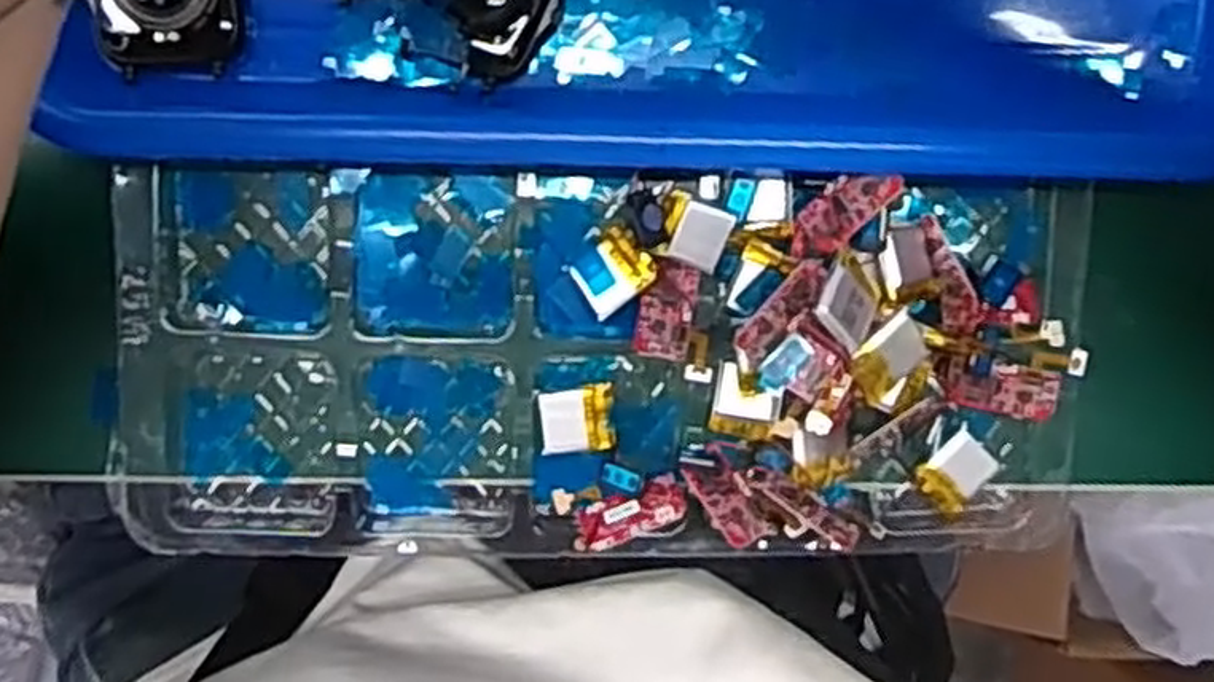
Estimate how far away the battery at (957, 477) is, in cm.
32.9
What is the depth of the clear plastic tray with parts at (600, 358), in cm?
30.9
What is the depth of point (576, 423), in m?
0.32
